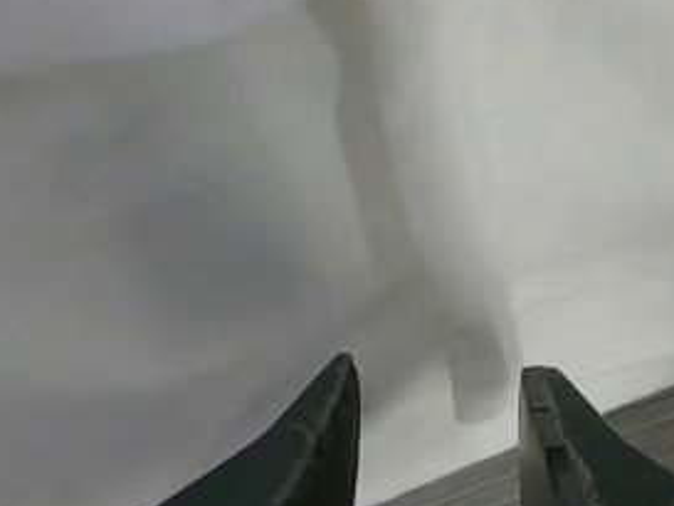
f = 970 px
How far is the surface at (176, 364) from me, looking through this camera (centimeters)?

14.9

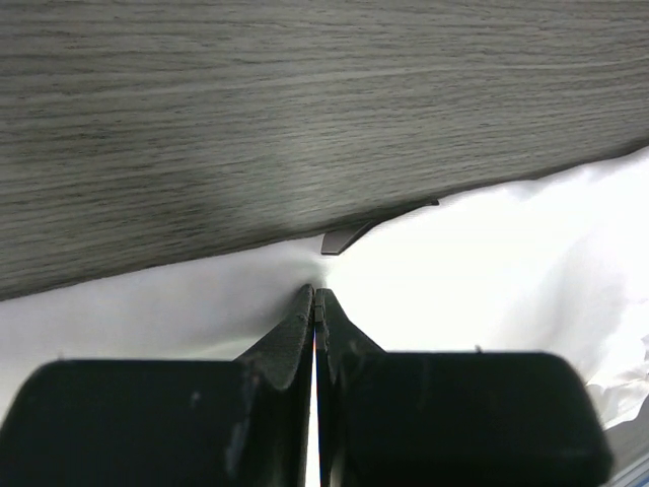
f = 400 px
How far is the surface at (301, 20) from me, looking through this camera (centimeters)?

11.5

